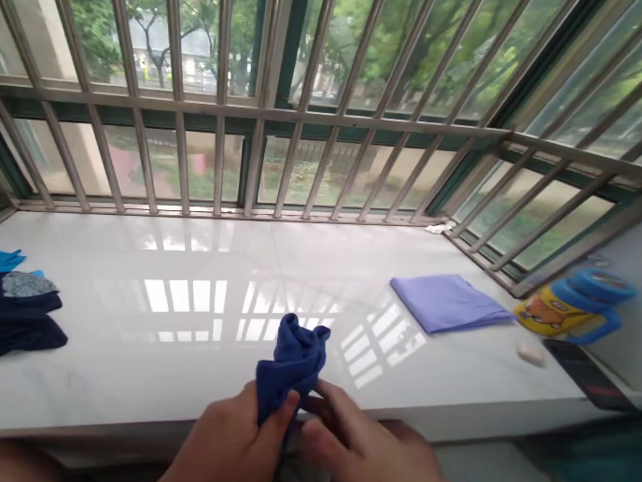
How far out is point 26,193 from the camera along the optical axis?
0.768m

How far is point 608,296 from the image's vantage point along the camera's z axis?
27.33 inches

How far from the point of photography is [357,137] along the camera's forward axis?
840 millimetres

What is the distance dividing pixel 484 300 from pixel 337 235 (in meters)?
0.508

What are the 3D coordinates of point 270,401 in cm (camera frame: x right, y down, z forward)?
(-4.6, 18.4, 25.7)

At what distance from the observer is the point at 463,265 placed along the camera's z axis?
3.482 feet

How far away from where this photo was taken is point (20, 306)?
45.4 centimetres

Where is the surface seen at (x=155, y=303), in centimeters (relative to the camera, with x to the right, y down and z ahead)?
(-81.0, 40.6, 130.8)

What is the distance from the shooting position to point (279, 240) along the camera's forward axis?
1.099 m

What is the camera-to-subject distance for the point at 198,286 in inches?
50.27

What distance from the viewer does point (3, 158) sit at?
0.641 metres

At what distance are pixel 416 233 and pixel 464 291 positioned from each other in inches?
14.84

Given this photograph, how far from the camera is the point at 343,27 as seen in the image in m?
0.661

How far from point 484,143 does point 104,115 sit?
110.7cm

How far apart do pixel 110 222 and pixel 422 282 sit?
0.950 meters

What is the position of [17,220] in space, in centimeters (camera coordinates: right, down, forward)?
(-97.9, -8.5, 76.1)

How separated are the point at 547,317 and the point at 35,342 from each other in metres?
1.042
